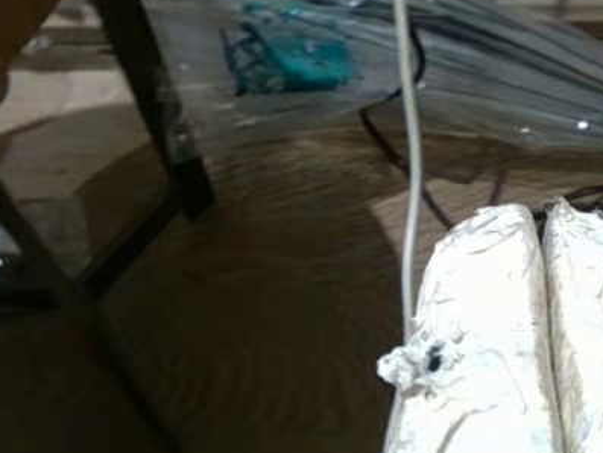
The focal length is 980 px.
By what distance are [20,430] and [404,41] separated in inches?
16.90

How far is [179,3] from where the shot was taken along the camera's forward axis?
2.733ft

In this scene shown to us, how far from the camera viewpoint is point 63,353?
0.838 m

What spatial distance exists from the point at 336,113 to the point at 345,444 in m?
0.275

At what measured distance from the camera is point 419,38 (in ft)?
2.709

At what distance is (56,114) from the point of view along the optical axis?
3.310 ft

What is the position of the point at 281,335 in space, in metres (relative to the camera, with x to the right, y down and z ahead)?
(-0.016, 0.092, 0.816)

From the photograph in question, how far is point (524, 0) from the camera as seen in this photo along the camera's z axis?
34.33 inches

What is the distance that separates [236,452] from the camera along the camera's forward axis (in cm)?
75.9

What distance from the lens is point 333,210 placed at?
0.887 m

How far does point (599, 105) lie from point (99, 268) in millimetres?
442

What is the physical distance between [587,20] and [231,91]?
326 millimetres

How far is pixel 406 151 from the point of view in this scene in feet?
3.016

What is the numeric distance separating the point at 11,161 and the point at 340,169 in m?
0.316

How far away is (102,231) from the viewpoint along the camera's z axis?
907 millimetres

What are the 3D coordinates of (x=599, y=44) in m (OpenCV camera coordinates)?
(0.254, -0.155, 0.819)

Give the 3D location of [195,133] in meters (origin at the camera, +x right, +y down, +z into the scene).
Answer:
(-0.084, -0.074, 0.823)

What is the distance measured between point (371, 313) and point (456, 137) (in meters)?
0.183
